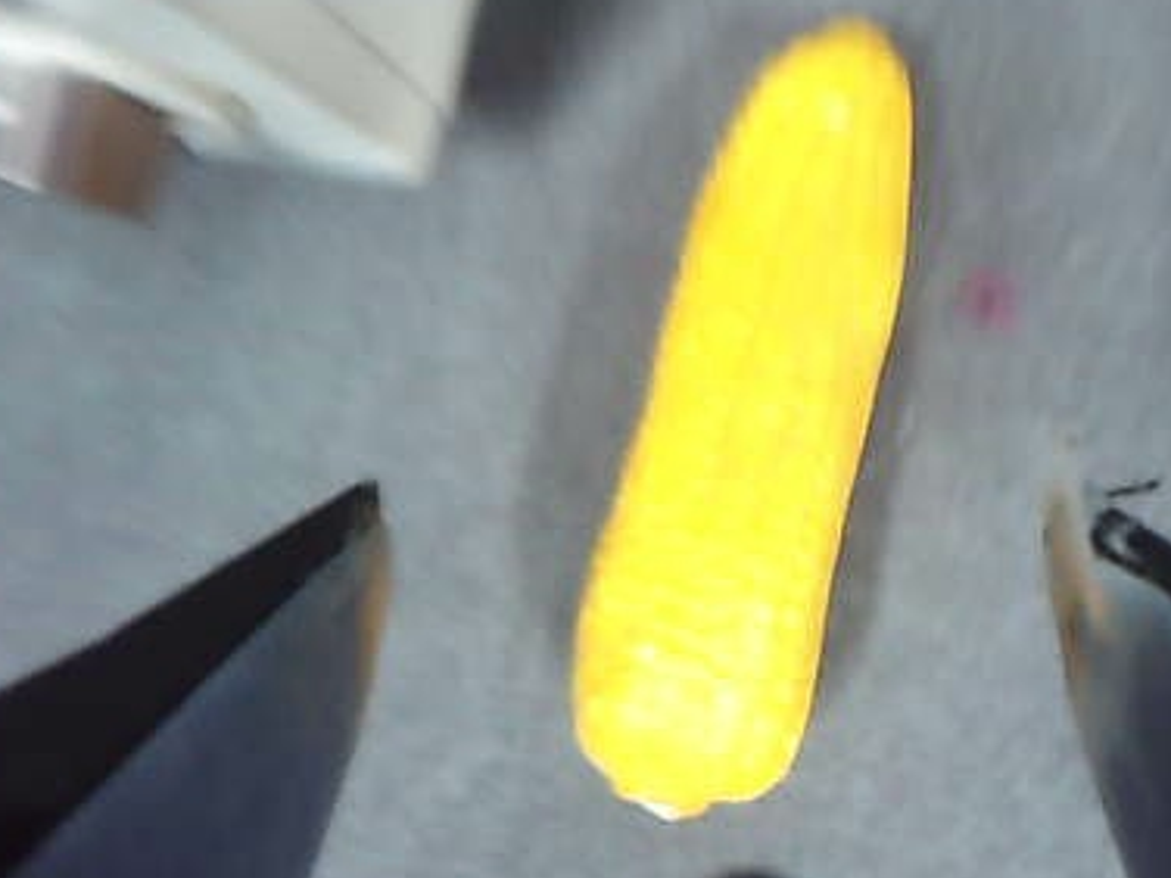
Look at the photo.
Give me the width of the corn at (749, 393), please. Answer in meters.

0.038m.

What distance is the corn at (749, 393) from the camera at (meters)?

0.226m.

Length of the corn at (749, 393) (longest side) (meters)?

0.136m.

